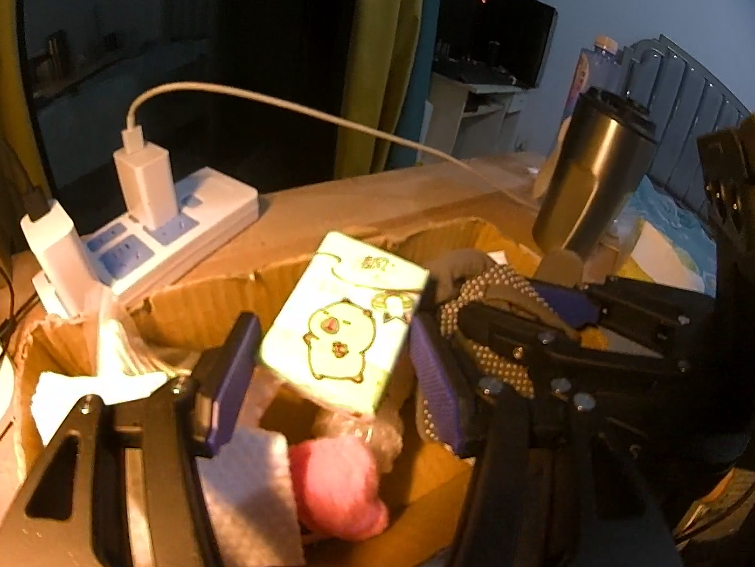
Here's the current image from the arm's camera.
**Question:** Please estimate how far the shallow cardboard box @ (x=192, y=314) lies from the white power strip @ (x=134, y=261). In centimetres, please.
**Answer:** 9.0 cm

